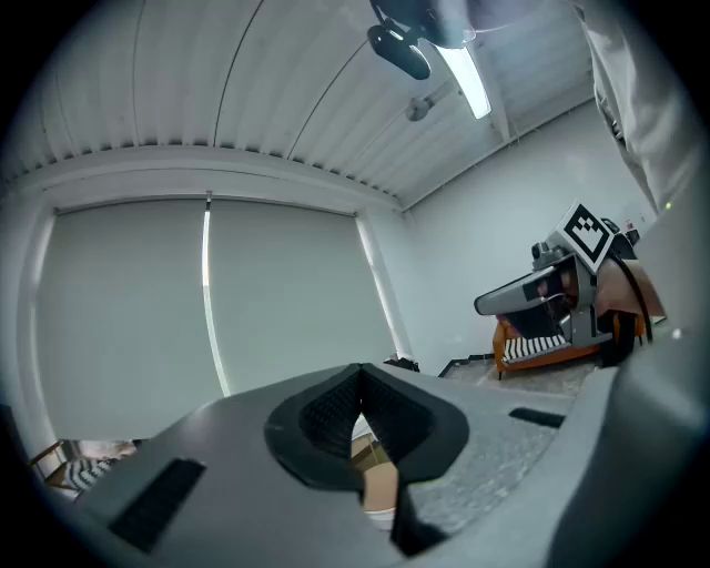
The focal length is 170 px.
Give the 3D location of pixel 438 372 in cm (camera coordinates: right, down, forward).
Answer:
(115.0, 127.7, 201.1)

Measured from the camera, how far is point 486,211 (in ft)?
5.990

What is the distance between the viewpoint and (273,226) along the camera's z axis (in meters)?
1.466

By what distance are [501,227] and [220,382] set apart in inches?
128.82

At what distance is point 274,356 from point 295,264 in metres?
0.822

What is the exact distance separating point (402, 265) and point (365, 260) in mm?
512

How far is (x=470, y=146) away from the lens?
1.660m

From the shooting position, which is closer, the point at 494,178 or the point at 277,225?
the point at 277,225

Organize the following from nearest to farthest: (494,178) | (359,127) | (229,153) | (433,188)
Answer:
(229,153) < (359,127) < (494,178) < (433,188)

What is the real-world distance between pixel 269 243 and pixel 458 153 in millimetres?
2674

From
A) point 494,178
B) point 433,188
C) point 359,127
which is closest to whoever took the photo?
point 359,127

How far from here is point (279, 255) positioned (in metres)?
1.425

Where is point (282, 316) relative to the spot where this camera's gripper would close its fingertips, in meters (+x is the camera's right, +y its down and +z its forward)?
(-0.611, 0.245, 1.181)

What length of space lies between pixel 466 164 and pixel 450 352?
280.4cm

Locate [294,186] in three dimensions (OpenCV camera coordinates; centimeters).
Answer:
(-63.6, -97.3, 154.8)

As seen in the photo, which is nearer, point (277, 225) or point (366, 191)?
point (277, 225)

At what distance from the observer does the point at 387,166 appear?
6.240 feet

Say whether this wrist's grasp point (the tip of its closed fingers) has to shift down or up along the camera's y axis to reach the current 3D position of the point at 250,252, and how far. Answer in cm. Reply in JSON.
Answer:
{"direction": "up", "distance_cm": 29.1}

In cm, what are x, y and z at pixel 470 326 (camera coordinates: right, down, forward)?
(167.9, 67.7, 211.4)

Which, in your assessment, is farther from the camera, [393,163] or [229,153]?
[393,163]

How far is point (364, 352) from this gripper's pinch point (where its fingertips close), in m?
1.707

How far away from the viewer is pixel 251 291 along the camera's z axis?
3.918 feet

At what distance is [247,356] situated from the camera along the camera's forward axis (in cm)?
103.6

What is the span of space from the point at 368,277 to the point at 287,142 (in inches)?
66.92

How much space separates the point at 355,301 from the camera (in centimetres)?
180.6

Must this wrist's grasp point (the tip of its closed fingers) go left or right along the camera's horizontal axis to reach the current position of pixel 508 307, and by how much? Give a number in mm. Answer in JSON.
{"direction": "right", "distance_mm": 167}

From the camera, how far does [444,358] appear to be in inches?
86.26
